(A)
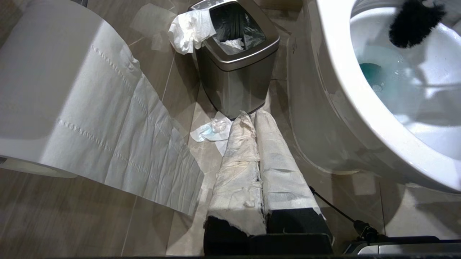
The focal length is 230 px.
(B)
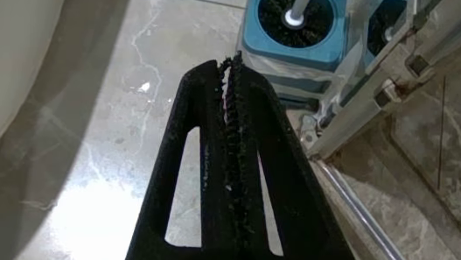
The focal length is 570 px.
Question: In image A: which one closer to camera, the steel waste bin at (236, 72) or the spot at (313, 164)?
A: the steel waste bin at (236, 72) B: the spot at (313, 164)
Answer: A

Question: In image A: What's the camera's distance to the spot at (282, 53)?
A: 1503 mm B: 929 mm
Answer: B

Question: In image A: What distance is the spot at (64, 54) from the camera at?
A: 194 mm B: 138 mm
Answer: B

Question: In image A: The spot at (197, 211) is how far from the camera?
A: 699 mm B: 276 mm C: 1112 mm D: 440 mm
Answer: A

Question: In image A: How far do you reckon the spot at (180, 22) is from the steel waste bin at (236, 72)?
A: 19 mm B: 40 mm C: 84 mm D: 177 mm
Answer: D

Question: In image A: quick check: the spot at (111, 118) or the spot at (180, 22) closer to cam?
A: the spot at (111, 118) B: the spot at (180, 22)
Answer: A

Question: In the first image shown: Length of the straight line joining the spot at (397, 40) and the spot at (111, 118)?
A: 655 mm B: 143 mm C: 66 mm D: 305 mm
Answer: A

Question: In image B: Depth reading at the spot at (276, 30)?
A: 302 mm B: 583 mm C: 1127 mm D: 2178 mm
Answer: B

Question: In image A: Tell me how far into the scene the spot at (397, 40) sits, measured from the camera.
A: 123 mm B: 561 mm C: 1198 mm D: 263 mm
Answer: B

